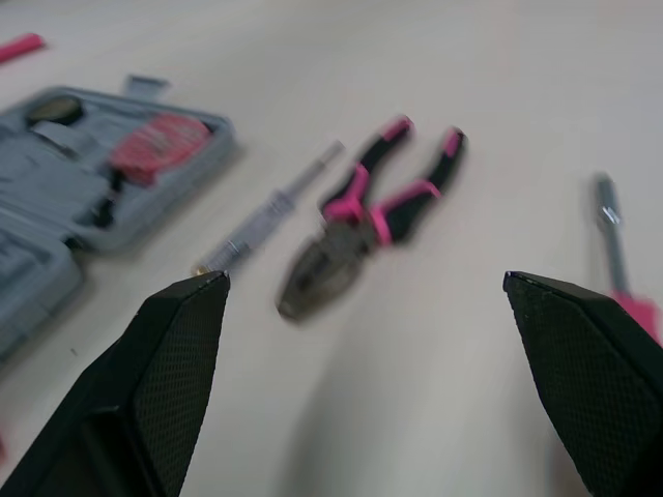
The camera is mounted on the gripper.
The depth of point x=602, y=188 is 7.2 inches.
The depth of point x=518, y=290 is 3.7 inches.
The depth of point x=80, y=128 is 11.2 inches.
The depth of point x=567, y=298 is 3.0 inches.
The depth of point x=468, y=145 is 8.6 inches.
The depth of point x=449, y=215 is 7.3 inches.
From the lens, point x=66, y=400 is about 2.3 inches away.
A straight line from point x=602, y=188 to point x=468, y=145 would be 2.7 inches long.
